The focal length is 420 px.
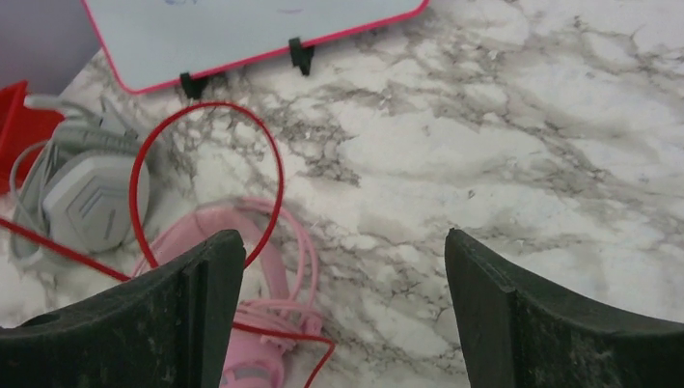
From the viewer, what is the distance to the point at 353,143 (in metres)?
0.424

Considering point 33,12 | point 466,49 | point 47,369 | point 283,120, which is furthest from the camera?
point 33,12

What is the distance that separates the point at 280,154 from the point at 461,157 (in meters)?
0.192

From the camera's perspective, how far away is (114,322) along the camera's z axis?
0.074 m

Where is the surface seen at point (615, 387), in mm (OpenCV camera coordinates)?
(36, 25, 53)

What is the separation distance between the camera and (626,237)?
0.300 meters

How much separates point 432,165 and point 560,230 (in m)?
0.120

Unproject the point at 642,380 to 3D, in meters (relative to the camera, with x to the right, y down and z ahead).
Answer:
(0.036, 0.023, 0.049)

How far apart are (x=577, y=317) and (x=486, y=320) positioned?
0.103ft

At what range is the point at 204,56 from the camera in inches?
20.01

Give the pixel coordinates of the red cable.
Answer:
(141, 158)

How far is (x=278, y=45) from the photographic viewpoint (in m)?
0.477

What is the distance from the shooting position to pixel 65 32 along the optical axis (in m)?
0.686

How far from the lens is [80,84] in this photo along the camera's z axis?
0.664 metres

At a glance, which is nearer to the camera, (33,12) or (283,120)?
(283,120)

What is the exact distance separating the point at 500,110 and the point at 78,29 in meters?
0.693

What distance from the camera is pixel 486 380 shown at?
0.336 feet

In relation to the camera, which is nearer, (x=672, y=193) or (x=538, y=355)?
(x=538, y=355)
